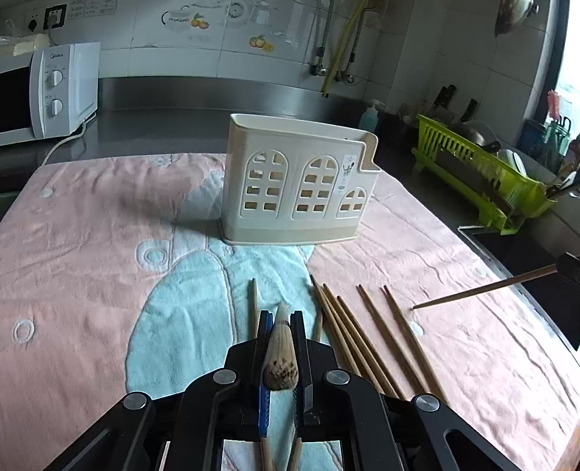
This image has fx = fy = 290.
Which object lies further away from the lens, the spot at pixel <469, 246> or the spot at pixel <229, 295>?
the spot at pixel <469, 246>
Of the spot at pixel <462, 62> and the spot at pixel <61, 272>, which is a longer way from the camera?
the spot at pixel <462, 62>
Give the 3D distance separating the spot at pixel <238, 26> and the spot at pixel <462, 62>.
around 90.9 centimeters
